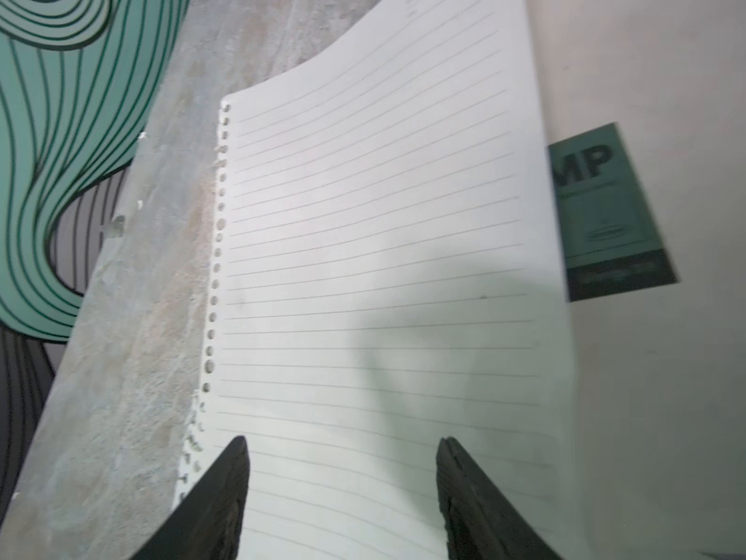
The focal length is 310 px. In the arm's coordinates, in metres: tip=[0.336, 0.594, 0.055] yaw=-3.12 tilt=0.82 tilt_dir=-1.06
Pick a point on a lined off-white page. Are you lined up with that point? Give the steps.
Lined off-white page: at (388, 325)
Spot straight below the gripper: (387, 429)
Offset right in the picture ≈ 0.002 m
Offset up in the picture ≈ 0.041 m
Picture right, in the arm's axes = (cos(yaw), sin(yaw)) = (cos(-3.12), sin(-3.12)) = (-1.000, -0.022)
Picture up, in the arm's axes = (-sin(yaw), cos(yaw)) = (0.022, -1.000)
Move = offset right × picture right + offset up × picture up = 0.002 × (-1.000, -0.022) + 0.041 × (0.022, -1.000) = (-0.001, -0.041) m
New position = tip + move = (0.336, 0.594) + (-0.001, -0.041) = (0.335, 0.553) m
Length of the move = √((-0.001)² + (-0.041)²) = 0.041 m
Lined up (within 0.02 m)? 0.041 ≥ 0.02, so no
